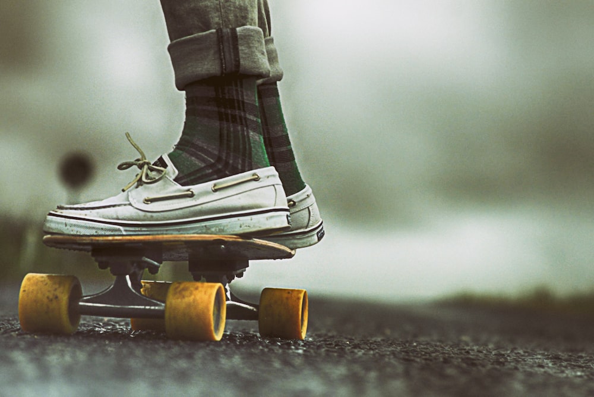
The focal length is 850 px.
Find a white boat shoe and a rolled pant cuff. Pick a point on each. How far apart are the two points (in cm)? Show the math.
White boat shoe: at (180, 207), depth ≈ 94.3 cm
Rolled pant cuff: at (220, 55), depth ≈ 96.9 cm
Offset across the image ≈ 17.7 cm
Depth offset = 96.9 − 94.3 = 2.6 cm
Total distance = √(offset across the image² + depth offset²) = √(17.7² + 2.6²) = 17.9 cm
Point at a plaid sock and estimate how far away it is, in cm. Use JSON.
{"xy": [278, 138], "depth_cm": 115.1}
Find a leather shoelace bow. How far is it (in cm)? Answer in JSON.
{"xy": [144, 167], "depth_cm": 96.5}
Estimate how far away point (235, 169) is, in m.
0.986
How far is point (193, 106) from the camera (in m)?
1.007
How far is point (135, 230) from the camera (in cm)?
94.2
